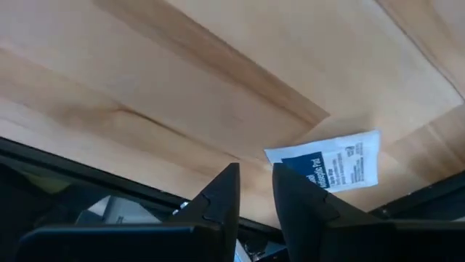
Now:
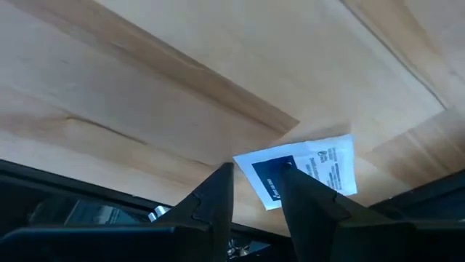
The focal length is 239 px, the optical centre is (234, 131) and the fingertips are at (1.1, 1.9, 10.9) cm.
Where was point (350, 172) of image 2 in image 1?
[373, 165]
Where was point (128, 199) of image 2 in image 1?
[157, 195]
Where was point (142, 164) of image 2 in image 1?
[178, 158]
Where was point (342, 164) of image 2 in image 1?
[367, 158]
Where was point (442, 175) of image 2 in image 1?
[460, 169]
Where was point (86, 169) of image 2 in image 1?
[130, 163]
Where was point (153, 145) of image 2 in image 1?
[192, 138]
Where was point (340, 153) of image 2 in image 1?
[366, 148]
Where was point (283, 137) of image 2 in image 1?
[313, 129]
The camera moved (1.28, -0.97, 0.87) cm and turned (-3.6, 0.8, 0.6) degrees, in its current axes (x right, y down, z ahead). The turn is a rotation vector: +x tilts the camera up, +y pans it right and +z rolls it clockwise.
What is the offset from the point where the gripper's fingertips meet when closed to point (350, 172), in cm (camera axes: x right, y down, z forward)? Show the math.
Match in image 1: (373, 165)
Lens distortion: small
Without the rotation = (373, 165) rotated by (3.6, -0.8, -0.6) degrees = (368, 148)
Shift in y = 148 − 172 = -24 px
Pixels from centre = 148 − 131 = 17 px
Depth = (focal length × move down − pixels from centre × move ahead) ÷ shift = (239 × (-0.97) − 17 × 0.87) ÷ (-24) = (-231.83 − 14.79) ÷ (-24) = -246.62 ÷ (-24) = 10.3 cm
Right of the camera = (x − centre x) × depth ÷ focal length = (350 − 234) × 10.3 ÷ 239 = 5.0 cm
Down from the camera = (y − centre y) × depth ÷ focal length = (172 − 131) × 10.3 ÷ 239 = 1.8 cm
From the fingertips = (right, down, depth) − fingertips = (5.0, 1.8, 10.3) − (1.1, 1.9, 10.9) = (3.9, -0.1, -0.6) cm
Would closing now pinch that exact spot? maybe
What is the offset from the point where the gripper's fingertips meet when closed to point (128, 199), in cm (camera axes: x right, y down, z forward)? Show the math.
Match in image 1: (157, 195)
Lens distortion: small
Without the rotation = (157, 195) rotated by (3.6, -0.8, -0.6) degrees = (155, 180)
Shift in x = 155 − 128 = 27 px
Pixels from centre = 155 − 234 = -79 px
Depth = (focal length × move right − pixels from centre × move ahead) ÷ shift = (239 × 1.28 − (-79) × 0.87) ÷ 27 = (305.92 − (-68.73)) ÷ 27 = 374.65 ÷ 27 = 13.9 cm
Right of the camera = (x − centre x) × depth ÷ focal length = (128 − 234) × 13.9 ÷ 239 = -6.2 cm
Down from the camera = (y − centre y) × depth ÷ focal length = (199 − 131) × 13.9 ÷ 239 = 4.0 cm
From the fingertips = (right, down, depth) − fingertips = (-6.2, 4.0, 13.9) − (1.1, 1.9, 10.9) = (-7.3, 2.1, 3.0) cm
Would closing now pinch that exact spot? no
